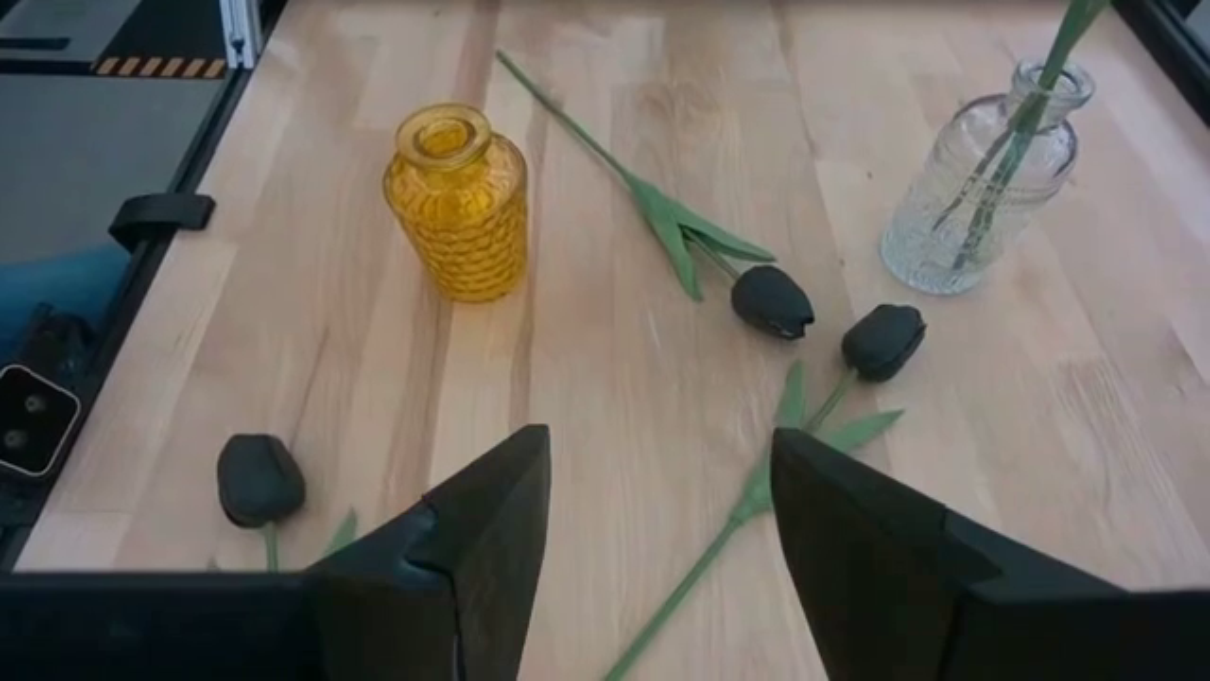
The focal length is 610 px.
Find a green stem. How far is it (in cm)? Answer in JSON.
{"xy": [271, 528], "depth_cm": 28.4}
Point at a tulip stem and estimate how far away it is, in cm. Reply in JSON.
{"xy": [721, 261], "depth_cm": 36.3}
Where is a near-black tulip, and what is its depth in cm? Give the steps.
Position in the image: (880, 343)
Edge pixels: (854, 370), (915, 308)
Apparent size = √((915 - 854)² + (370 - 308)²) = 87 px
Real size ≈ 4.6 cm
Distance from the camera = focal length · real size / apparent size = 610 · 4.6 / 87 = 32.3 cm
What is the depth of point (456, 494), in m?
0.075
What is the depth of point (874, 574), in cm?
7.3
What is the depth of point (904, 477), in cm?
30.3
